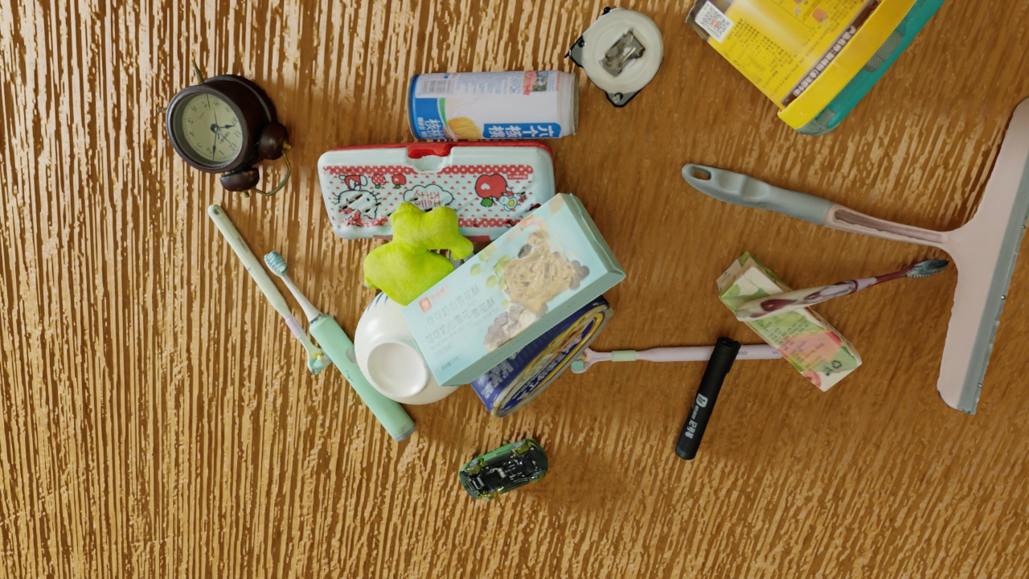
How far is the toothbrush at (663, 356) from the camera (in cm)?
66.5
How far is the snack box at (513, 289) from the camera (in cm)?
59.2
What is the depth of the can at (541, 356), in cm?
64.8
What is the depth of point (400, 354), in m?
0.648
